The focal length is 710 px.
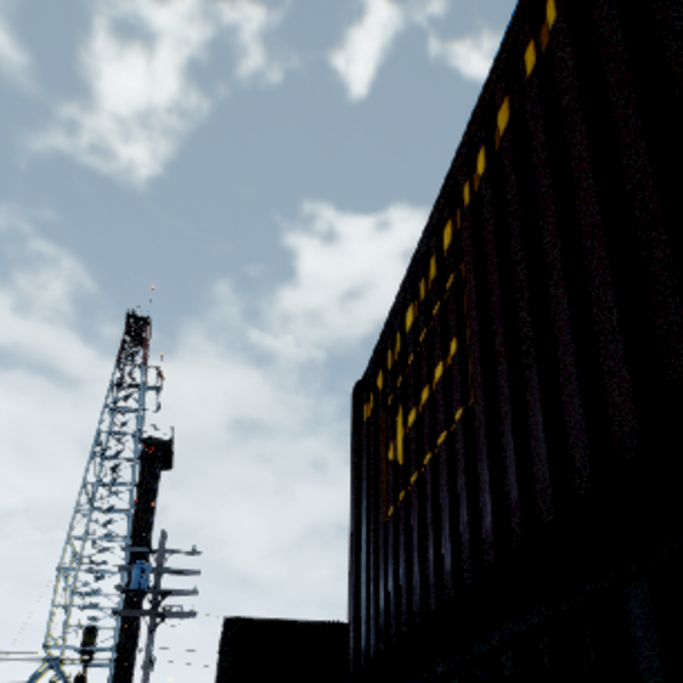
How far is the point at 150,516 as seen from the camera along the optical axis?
46994 mm

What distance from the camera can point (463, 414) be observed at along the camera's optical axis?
389 centimetres

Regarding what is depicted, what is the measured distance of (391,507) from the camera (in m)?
5.14

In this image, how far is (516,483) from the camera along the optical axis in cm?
303

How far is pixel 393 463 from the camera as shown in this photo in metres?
5.29

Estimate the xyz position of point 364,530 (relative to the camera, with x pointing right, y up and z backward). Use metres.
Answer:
(0.21, -1.65, -5.94)

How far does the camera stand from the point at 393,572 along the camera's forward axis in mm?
4814

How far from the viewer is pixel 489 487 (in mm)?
3328

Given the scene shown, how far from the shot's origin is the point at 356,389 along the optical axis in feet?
22.8

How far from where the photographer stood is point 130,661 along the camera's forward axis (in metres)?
41.4
